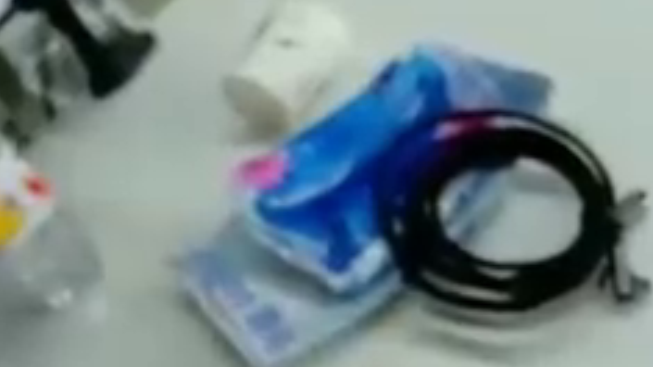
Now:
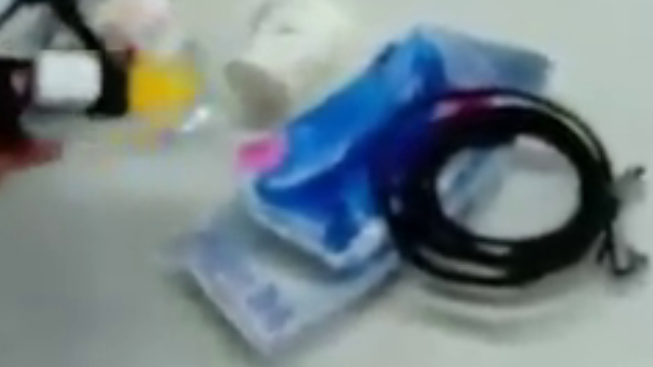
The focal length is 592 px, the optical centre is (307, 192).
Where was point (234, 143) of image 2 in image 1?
[233, 159]
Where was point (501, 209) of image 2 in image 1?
[503, 232]
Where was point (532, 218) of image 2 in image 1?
[534, 241]
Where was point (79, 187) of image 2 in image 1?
[72, 200]
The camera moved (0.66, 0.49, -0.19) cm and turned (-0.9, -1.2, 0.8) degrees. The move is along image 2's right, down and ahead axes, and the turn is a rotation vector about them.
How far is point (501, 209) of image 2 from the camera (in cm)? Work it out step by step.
Match in image 1: (503, 232)
Lens distortion: too large to triangulate
Depth ≈ 26.5 cm
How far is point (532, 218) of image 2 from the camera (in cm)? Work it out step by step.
Match in image 1: (534, 241)
Lens distortion: too large to triangulate
Depth ≈ 25.4 cm
